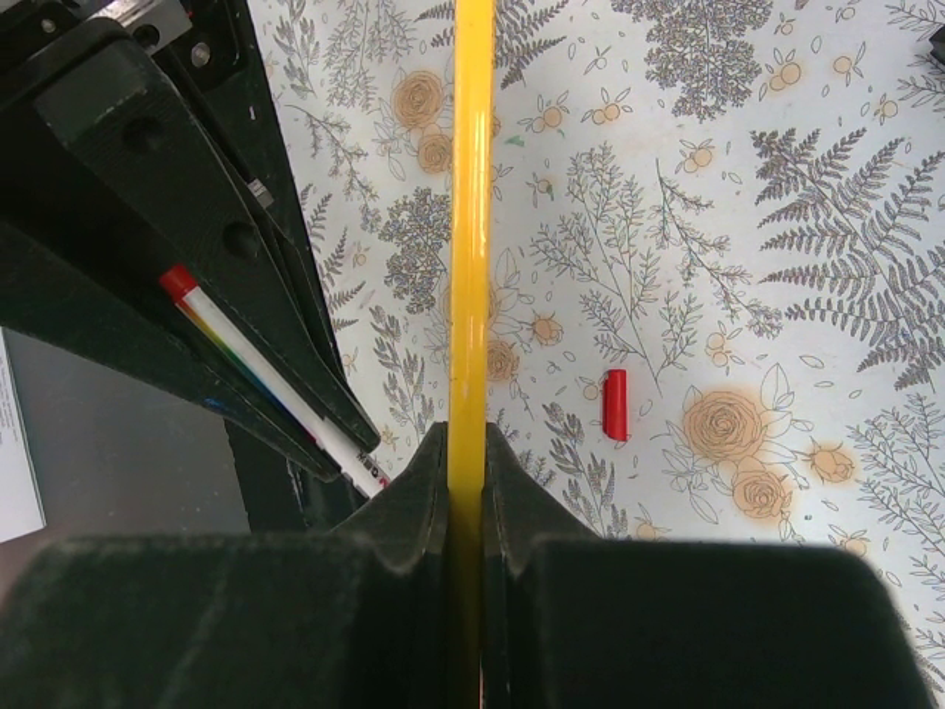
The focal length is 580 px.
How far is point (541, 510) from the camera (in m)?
0.089
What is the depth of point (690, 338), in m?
0.332
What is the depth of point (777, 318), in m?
0.315
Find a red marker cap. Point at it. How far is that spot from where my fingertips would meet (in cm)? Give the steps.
Where the fingertips would meet: at (467, 436), depth ~ 14.9 cm
Red marker cap: at (616, 405), depth ~ 34.2 cm
Ahead = object depth - fingertip depth = 34.2 - 14.9 = 19.3 cm
Right of the fingertips ~ 8.6 cm
Down from the fingertips ~ 0.7 cm
Distance = sqrt(ahead**2 + right**2 + down**2) = sqrt(19.3**2 + 8.6**2 + 0.7**2) = 21.1 cm
